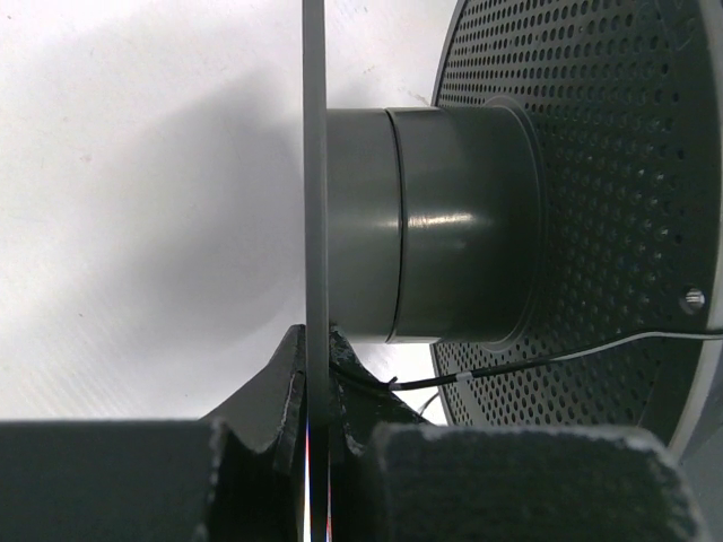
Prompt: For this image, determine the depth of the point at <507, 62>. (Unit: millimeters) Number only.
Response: 169

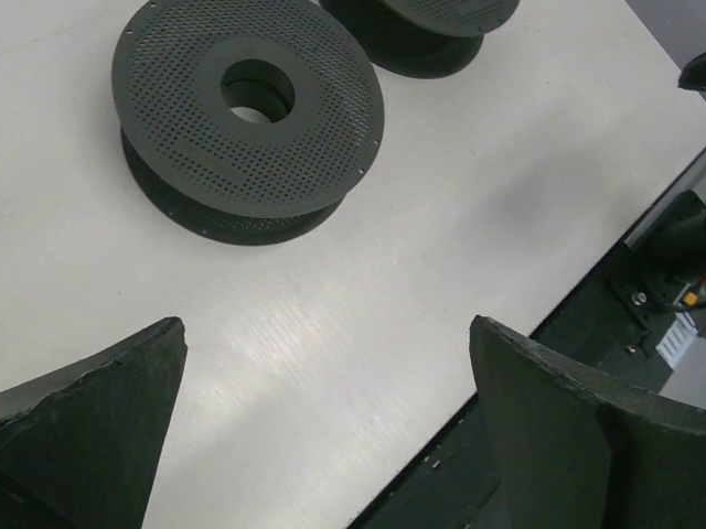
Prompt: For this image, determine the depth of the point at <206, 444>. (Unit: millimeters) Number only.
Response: 338

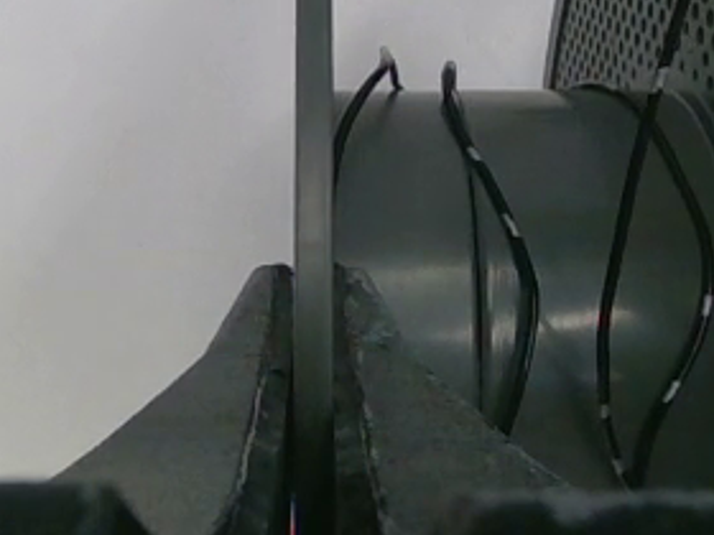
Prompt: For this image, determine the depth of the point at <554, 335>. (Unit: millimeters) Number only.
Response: 180

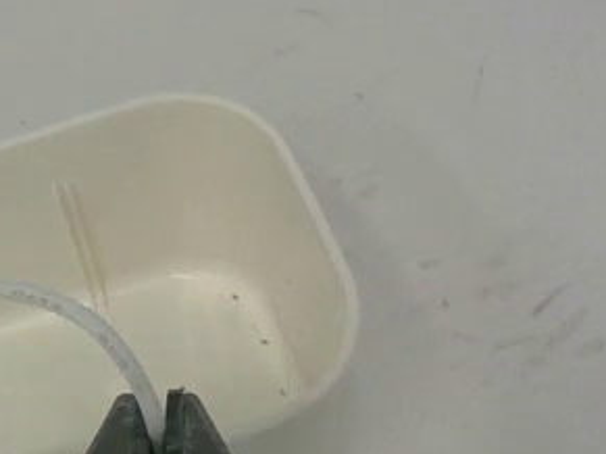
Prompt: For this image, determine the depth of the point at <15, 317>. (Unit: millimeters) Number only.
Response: 284

